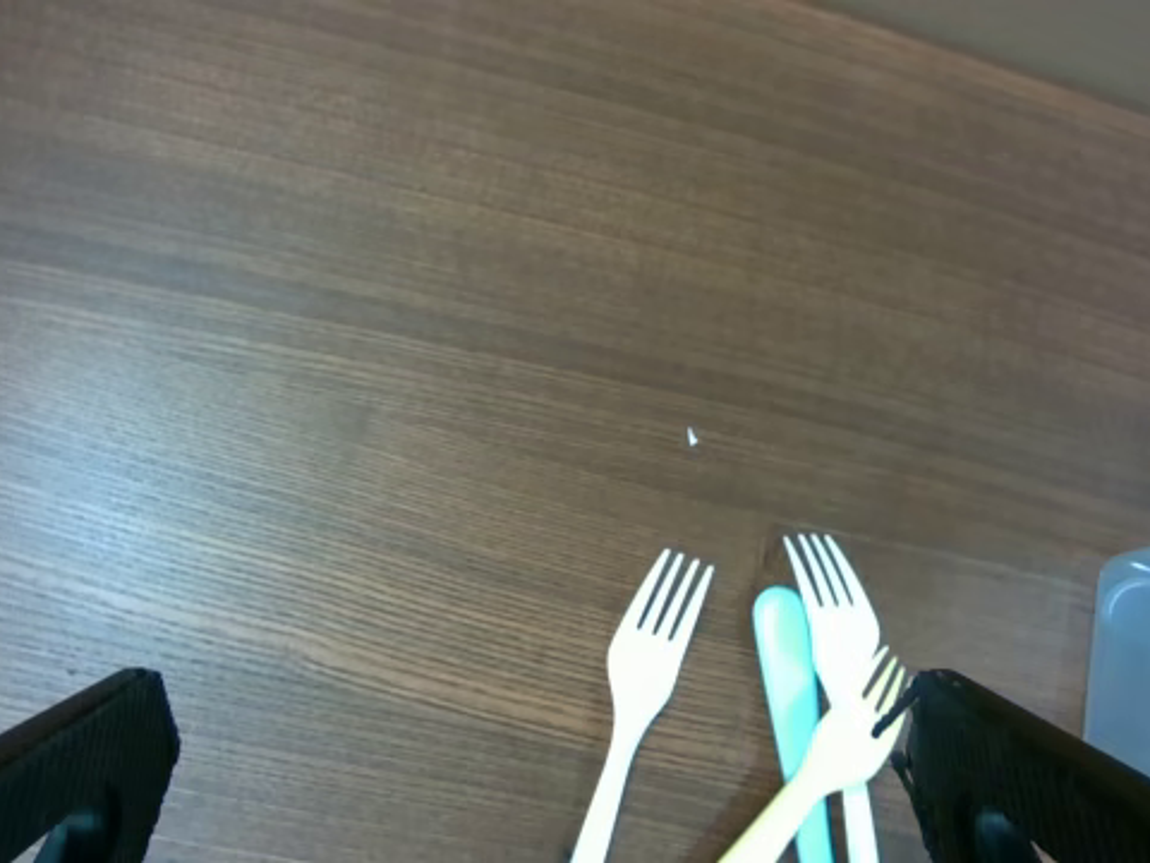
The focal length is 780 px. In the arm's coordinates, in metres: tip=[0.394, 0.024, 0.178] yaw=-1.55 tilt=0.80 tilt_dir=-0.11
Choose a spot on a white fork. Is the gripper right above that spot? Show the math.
White fork: at (652, 636)
Spot straight below the gripper: (465, 705)
Error right in the picture ≈ 0.069 m
Error up in the picture ≈ 0.025 m
Picture right, in the arm's axes = (cos(yaw), sin(yaw)) = (cos(-1.55), sin(-1.55)) = (0.021, -1.000)
Picture up, in the arm's axes = (-sin(yaw), cos(yaw)) = (1.000, 0.021)
Move = error right * picture right + error up * picture up = 0.069 * (0.021, -1.000) + 0.025 * (1.000, 0.021) = (0.026, -0.068) m
Goal = tip + move = (0.394, 0.024) + (0.026, -0.068) = (0.420, -0.044) m
Distance to move = sqrt(0.026^2 + (-0.068)^2) = 0.073 m
Lined up (within 0.02 m)? 0.073 >= 0.02, so no
